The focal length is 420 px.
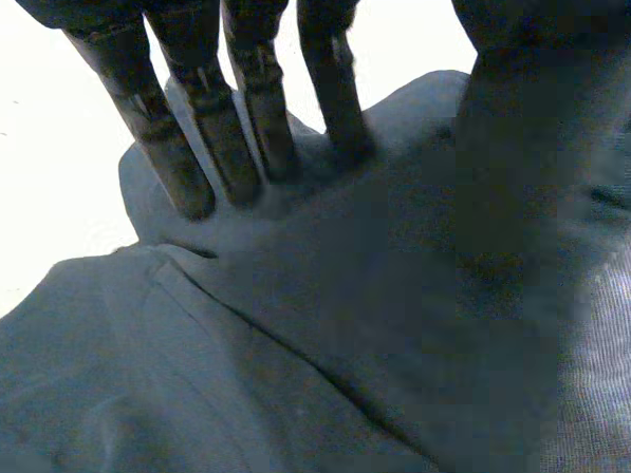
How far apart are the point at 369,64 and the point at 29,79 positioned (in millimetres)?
409

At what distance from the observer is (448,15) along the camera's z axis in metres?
0.50

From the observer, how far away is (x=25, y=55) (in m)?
0.43

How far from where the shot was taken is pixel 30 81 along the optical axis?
43.5 centimetres

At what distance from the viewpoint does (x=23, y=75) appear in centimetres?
43.2

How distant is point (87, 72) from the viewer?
17.85 inches

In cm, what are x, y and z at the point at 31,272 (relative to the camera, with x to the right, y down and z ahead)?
(-32.0, 4.1, 46.7)

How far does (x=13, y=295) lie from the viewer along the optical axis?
46.4 centimetres

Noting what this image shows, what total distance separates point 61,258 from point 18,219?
0.06 metres

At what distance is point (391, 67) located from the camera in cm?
47.9

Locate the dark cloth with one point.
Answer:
(299, 352)

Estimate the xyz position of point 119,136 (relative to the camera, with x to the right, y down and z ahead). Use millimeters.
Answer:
(-225, -115, 478)

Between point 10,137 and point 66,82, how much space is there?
0.268 feet

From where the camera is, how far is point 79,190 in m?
0.47
